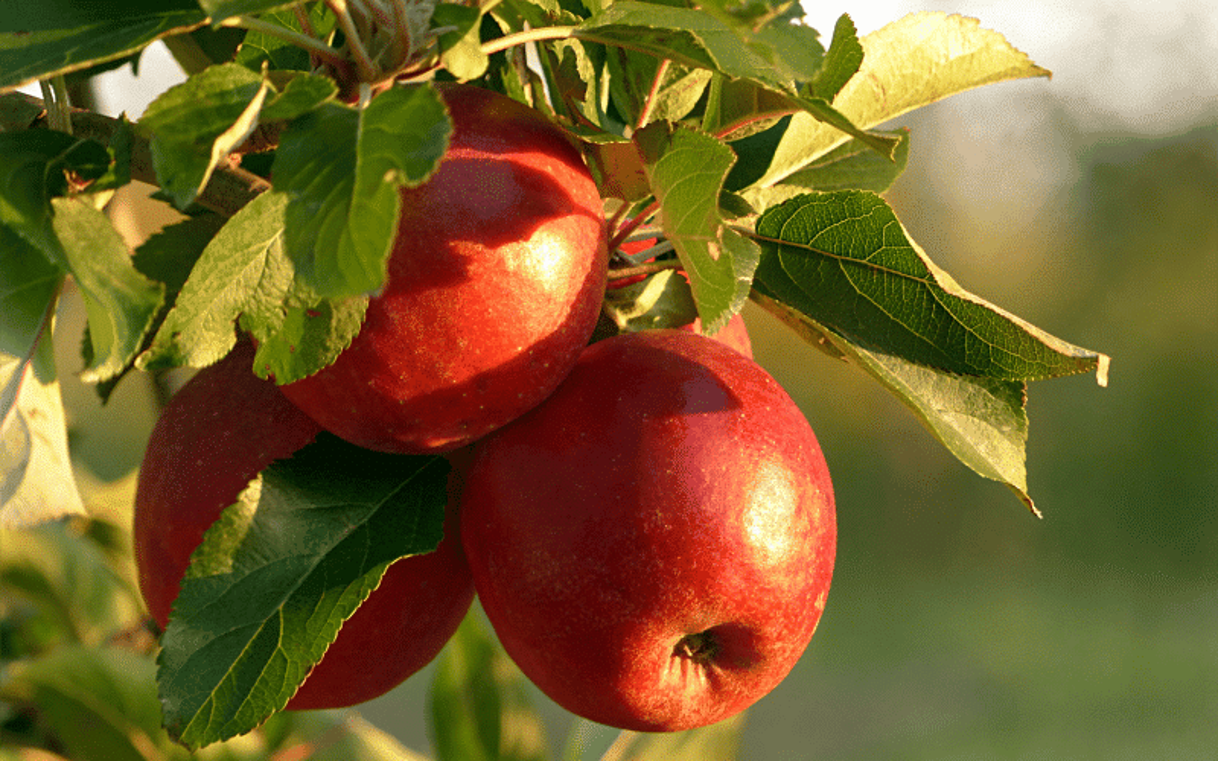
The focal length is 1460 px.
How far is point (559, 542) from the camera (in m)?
0.272
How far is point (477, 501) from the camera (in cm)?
28.3
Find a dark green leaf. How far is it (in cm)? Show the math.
Pixel: (897, 294)
Edge pixels: (757, 221), (1101, 379)
Span in the image = √((1101 - 757)² + (379 - 221)²) = 379 px
Actual span ≈ 7.5 cm
Depth = focal length × actual span / span in the image = 1460 × 7.5 / 379 = 28.9 cm
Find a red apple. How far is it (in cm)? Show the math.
Pixel: (653, 534)
Edge pixels: (629, 726), (681, 331)
Span in the image = √((681 - 629)² + (726 - 331)²) = 398 px
Actual span ≈ 7.6 cm
Depth = focal length × actual span / span in the image = 1460 × 7.6 / 398 = 27.9 cm
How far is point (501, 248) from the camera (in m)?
0.249
